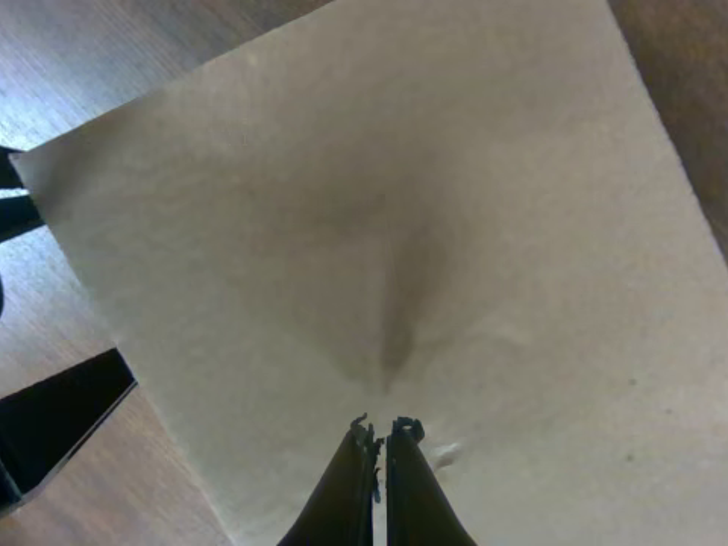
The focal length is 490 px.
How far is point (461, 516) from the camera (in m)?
0.117
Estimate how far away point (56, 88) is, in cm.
24.7
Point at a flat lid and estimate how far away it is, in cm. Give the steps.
Pixel: (401, 260)
Edge pixels: (188, 459), (706, 221)
Apparent size = √((706 − 188)² + (459 − 221)²) = 570 px
Physical size ≈ 13.4 cm
Depth = focal length × physical size / apparent size = 490 × 13.4 / 570 = 11.5 cm
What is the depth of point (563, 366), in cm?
11.7
